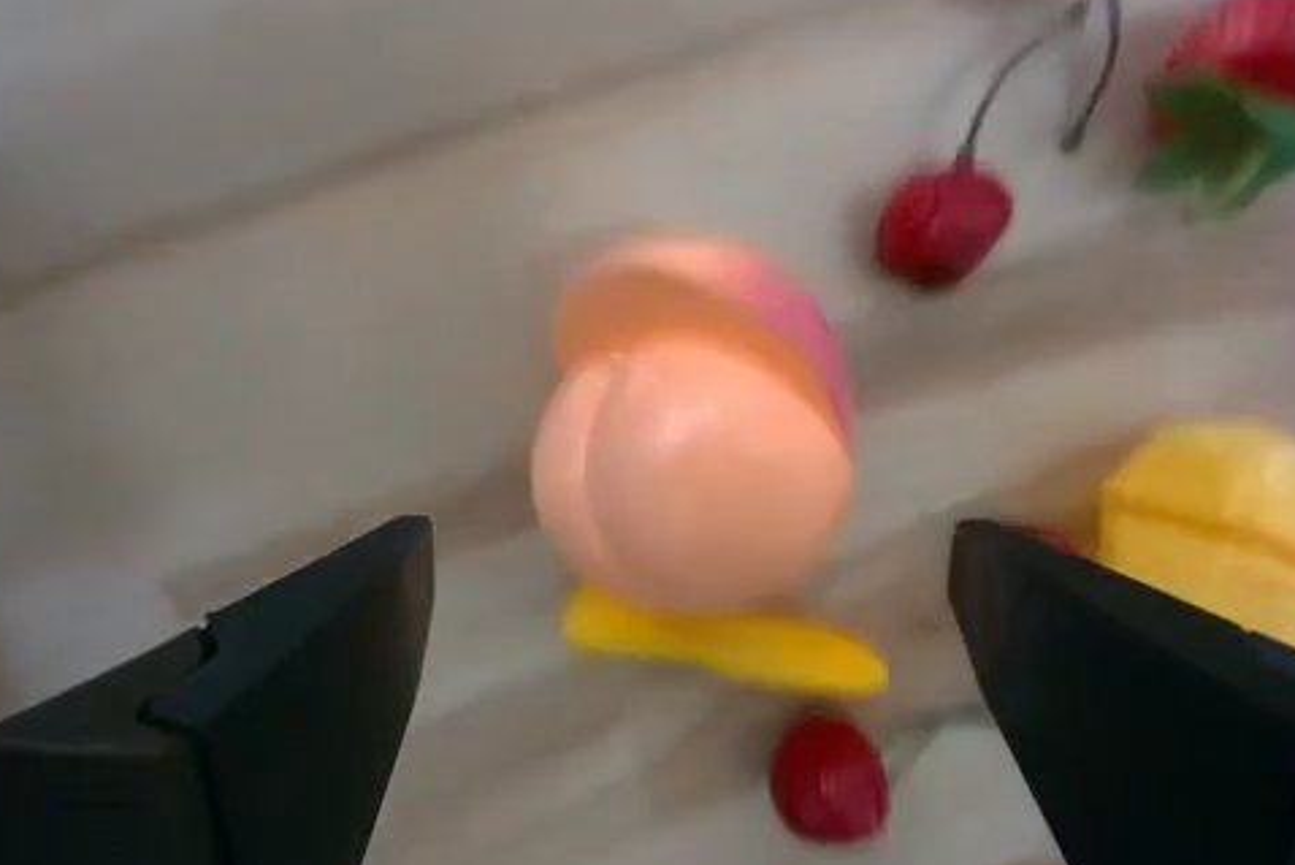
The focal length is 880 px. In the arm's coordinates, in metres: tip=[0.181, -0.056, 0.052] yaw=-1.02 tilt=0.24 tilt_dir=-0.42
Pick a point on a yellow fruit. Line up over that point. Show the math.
Yellow fruit: at (1255, 532)
Spot straight below the gripper: (663, 509)
Offset right in the picture ≈ 0.100 m
Offset up in the picture ≈ -0.011 m
Picture right, in the arm's axes = (cos(yaw), sin(yaw)) = (cos(-1.02), sin(-1.02)) = (0.523, -0.852)
Picture up, in the arm's axes = (-sin(yaw), cos(yaw)) = (0.852, 0.523)
Move = offset right × picture right + offset up × picture up = 0.100 × (0.523, -0.852) + (-0.011) × (0.852, 0.523) = (0.043, -0.091) m
Goal = tip + move = (0.181, -0.056) + (0.043, -0.091) = (0.224, -0.147) m
Distance to move = √(0.043² + (-0.091)²) = 0.101 m
Lined up already (within 0.02 m)? 0.101 ≥ 0.02, so no
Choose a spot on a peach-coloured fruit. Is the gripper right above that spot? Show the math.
Peach-coloured fruit: at (692, 448)
Spot straight below the gripper: (663, 509)
Offset right in the picture ≈ 0.004 m
Offset up in the picture ≈ 0.008 m
Picture right, in the arm's axes = (cos(yaw), sin(yaw)) = (cos(-1.02), sin(-1.02)) = (0.523, -0.852)
Picture up, in the arm's axes = (-sin(yaw), cos(yaw)) = (0.852, 0.523)
Move = offset right × picture right + offset up × picture up = 0.004 × (0.523, -0.852) + 0.008 × (0.852, 0.523) = (0.009, 0.001) m
Goal = tip + move = (0.181, -0.056) + (0.009, 0.001) = (0.190, -0.055) m
Distance to move = √(0.009² + 0.001²) = 0.009 m
Lined up (within 0.02 m)? 0.009 < 0.02, so yes
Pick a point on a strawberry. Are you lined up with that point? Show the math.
Strawberry: at (1266, 74)
Spot straight below the gripper: (663, 509)
Offset right in the picture ≈ 0.105 m
Offset up in the picture ≈ 0.064 m
Picture right, in the arm's axes = (cos(yaw), sin(yaw)) = (cos(-1.02), sin(-1.02)) = (0.523, -0.852)
Picture up, in the arm's axes = (-sin(yaw), cos(yaw)) = (0.852, 0.523)
Move = offset right × picture right + offset up × picture up = 0.105 × (0.523, -0.852) + 0.064 × (0.852, 0.523) = (0.109, -0.056) m
Goal = tip + move = (0.181, -0.056) + (0.109, -0.056) = (0.290, -0.112) m
Distance to move = √(0.109² + (-0.056)²) = 0.123 m
Lined up (within 0.02 m)? 0.123 ≥ 0.02, so no
